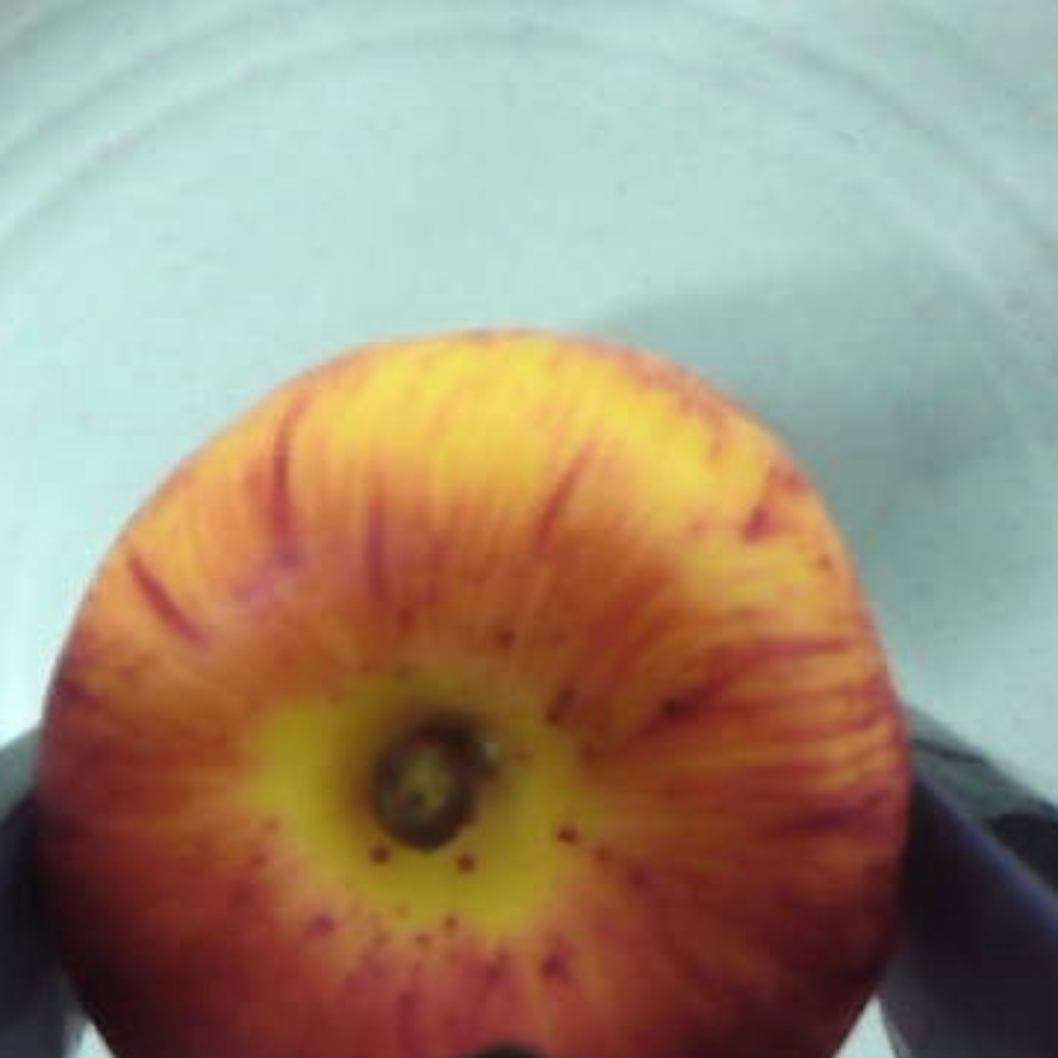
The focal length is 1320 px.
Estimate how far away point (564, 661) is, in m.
0.090
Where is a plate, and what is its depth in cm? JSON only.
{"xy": [307, 60], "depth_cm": 16.9}
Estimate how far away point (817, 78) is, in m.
0.165
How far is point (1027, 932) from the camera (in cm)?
9.3
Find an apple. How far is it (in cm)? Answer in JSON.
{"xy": [473, 723], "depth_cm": 9.1}
